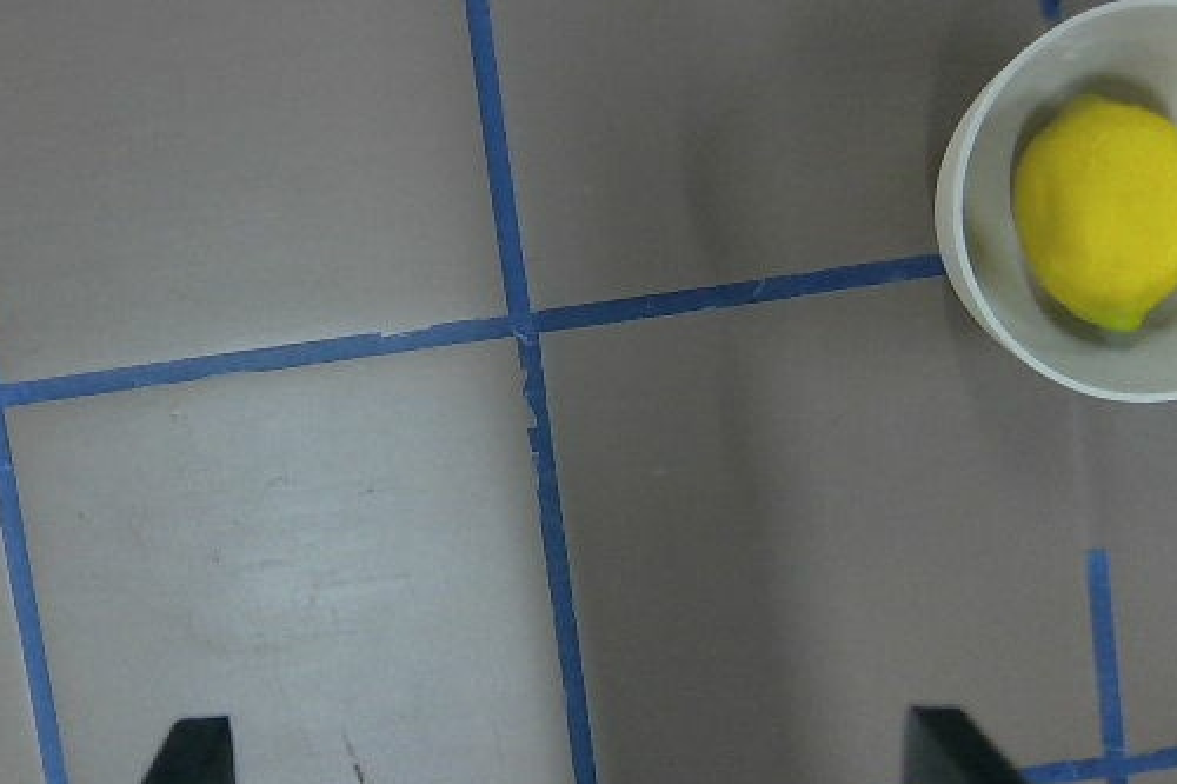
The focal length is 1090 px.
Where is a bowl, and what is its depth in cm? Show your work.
Location: (1142, 50)
Opposite edges: (1079, 15), (1079, 389)
Apparent size = 389 - 15 = 374 px
Actual size: about 13.9 cm
Depth = focal length * actual size / apparent size = 1090 * 13.9 / 374 = 40.5 cm
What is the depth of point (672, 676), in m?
0.495
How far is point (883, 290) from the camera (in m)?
0.479
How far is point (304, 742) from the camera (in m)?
0.499
